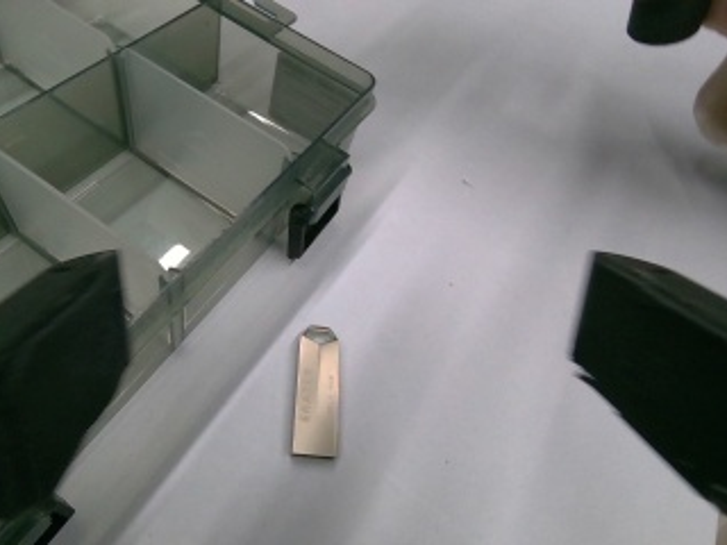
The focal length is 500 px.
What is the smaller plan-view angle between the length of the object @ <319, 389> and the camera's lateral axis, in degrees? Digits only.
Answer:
89
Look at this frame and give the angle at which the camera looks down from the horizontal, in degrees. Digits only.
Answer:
54
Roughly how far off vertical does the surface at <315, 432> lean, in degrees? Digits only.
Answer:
86
